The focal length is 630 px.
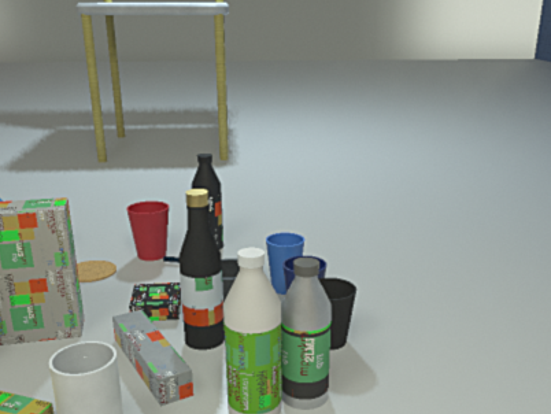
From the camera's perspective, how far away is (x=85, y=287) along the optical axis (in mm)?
1111

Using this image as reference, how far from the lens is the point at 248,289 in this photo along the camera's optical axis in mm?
695

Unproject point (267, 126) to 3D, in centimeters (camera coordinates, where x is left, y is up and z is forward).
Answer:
(3.0, 31.9, 253.7)

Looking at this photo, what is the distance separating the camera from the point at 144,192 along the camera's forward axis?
166.9cm

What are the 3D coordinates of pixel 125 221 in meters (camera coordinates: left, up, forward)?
(0.345, -0.034, 1.449)

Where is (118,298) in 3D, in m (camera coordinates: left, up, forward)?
(0.269, -0.156, 1.068)

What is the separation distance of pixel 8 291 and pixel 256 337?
1.356ft

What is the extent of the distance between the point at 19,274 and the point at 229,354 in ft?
1.193

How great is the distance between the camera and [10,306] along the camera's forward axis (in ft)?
2.968

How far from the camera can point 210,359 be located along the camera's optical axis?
87.7cm

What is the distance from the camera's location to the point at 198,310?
882 millimetres

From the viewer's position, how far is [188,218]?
2.826ft

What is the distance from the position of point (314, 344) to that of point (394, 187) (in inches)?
40.71

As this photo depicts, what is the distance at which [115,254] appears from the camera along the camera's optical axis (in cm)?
125.8

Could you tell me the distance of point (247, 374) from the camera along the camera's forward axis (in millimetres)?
714
